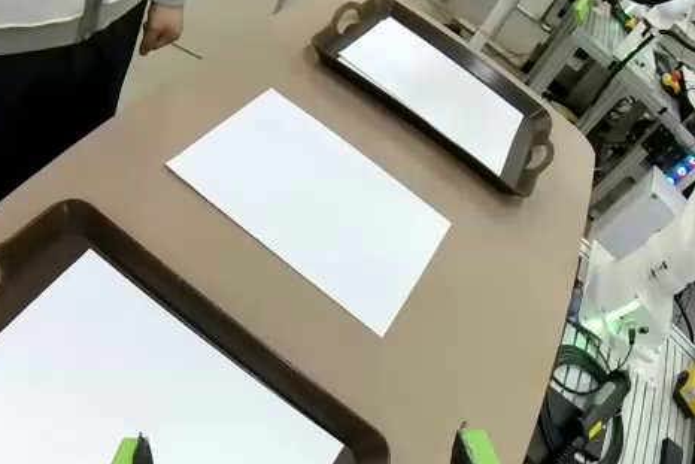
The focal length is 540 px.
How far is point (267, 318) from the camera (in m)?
0.520
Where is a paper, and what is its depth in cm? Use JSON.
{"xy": [272, 169], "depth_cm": 61.3}
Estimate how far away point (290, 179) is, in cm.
61.5
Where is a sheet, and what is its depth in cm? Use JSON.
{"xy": [437, 88], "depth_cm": 80.9}
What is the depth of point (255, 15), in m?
2.315
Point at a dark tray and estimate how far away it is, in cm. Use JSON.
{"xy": [531, 154], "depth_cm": 80.7}
